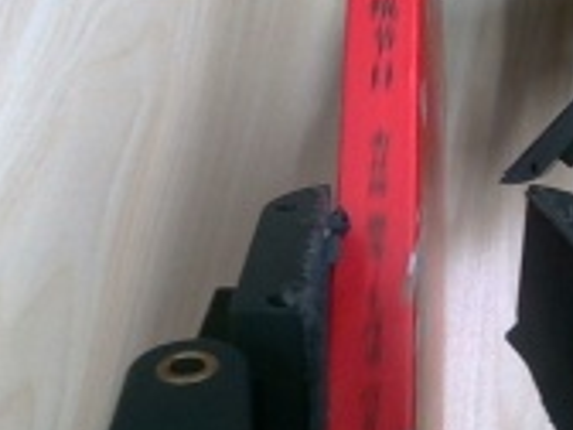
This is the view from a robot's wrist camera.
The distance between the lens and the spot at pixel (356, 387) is 89mm.
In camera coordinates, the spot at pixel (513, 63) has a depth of 301mm.
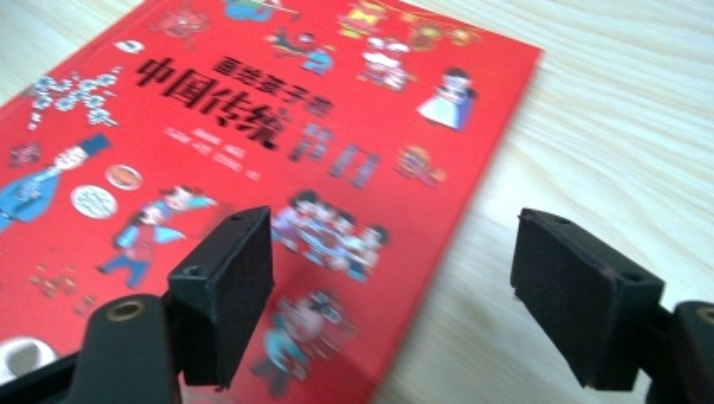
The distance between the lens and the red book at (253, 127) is 137mm.
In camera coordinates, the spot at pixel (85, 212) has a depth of 121mm.
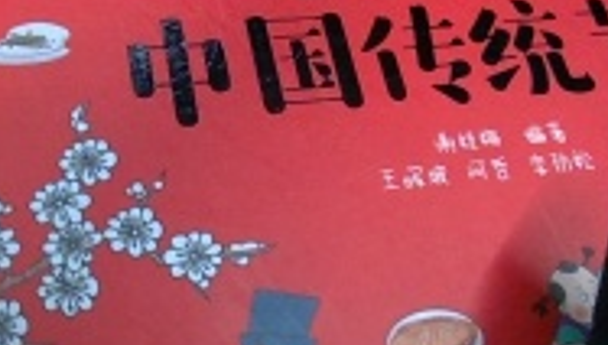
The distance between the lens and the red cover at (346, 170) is 97mm.
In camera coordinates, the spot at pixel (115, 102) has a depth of 92mm.
